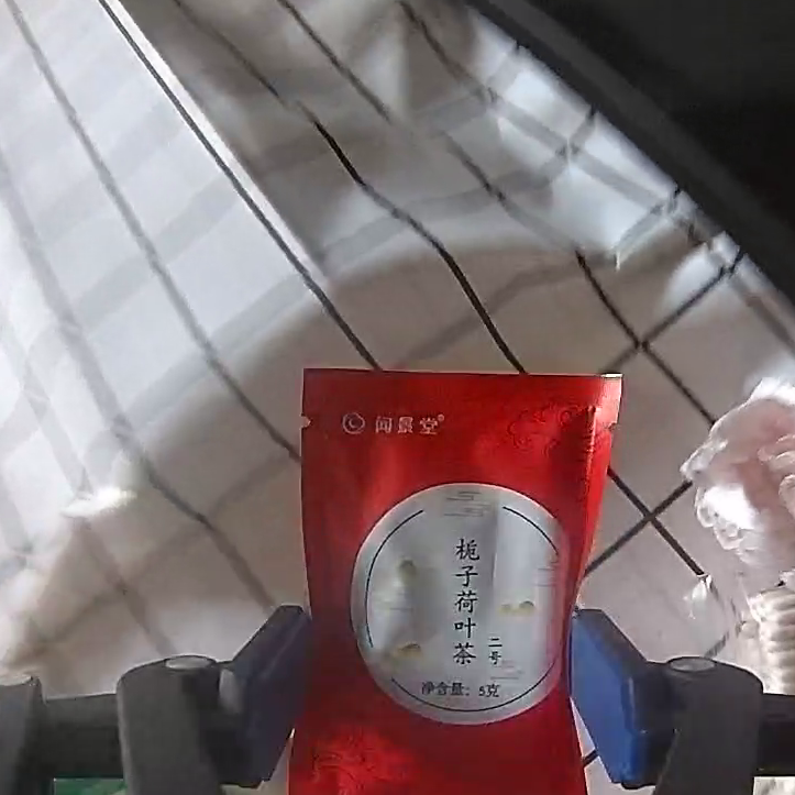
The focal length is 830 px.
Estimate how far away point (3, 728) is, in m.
0.073
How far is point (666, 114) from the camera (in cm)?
19.7
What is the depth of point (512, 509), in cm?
12.7
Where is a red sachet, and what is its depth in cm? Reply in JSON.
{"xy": [454, 497], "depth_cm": 12.8}
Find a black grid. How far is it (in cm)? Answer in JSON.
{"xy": [124, 159], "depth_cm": 32.7}
